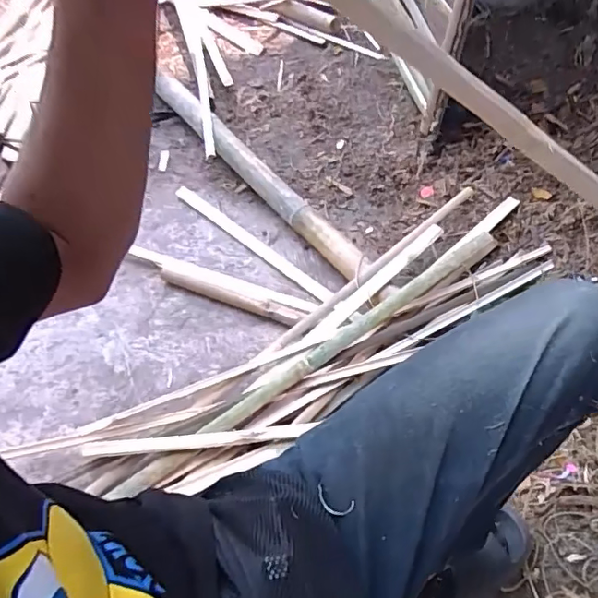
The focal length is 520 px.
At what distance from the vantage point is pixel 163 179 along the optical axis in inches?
55.98

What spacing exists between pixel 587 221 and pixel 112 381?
0.962m

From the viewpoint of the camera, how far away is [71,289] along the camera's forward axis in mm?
505

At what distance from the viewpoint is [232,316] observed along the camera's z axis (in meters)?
1.093

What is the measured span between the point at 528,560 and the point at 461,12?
39.28 inches

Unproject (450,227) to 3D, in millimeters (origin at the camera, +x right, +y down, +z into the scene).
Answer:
(332, -155, 1087)

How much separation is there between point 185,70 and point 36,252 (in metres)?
1.436

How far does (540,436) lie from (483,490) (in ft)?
0.238

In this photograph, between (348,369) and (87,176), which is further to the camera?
(348,369)

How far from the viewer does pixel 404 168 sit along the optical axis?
1202mm

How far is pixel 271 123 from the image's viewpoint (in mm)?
1455

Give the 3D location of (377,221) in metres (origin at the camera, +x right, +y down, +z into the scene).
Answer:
(0.185, -0.175, 1.170)

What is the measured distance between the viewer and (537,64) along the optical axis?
118.1 centimetres

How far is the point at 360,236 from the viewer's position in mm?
1159

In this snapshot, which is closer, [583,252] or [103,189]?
[103,189]

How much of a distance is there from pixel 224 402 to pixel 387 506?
1.681 feet

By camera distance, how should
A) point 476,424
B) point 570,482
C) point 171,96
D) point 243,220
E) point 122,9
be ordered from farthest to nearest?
point 171,96
point 243,220
point 570,482
point 476,424
point 122,9

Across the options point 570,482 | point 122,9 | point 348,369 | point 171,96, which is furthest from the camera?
point 171,96

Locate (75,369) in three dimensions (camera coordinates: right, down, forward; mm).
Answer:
(-410, 136, 1108)

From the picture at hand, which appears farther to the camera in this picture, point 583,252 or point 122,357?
point 122,357

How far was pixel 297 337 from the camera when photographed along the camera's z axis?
988 millimetres

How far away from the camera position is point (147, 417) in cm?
95.1

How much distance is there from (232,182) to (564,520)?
1051mm
